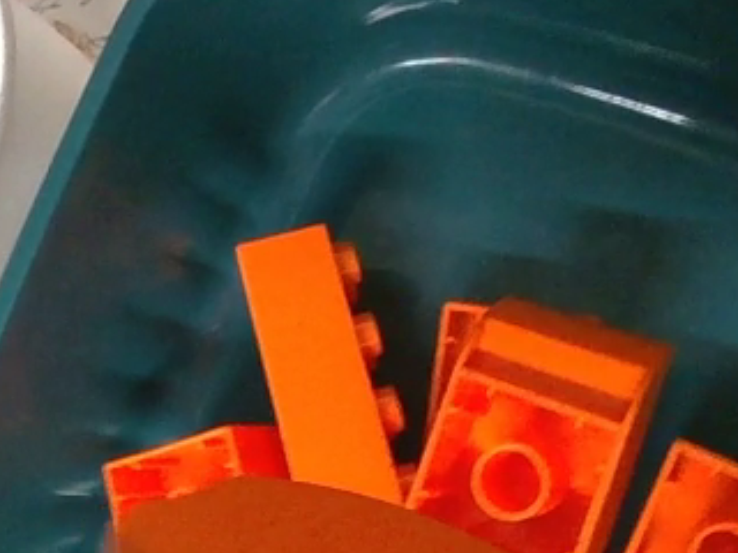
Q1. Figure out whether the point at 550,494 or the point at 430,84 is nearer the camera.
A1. the point at 550,494

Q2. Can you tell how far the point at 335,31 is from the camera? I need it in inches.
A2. 7.6 in

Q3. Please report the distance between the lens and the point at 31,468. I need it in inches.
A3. 7.3 in

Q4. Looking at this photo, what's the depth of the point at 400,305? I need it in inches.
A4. 8.2 in

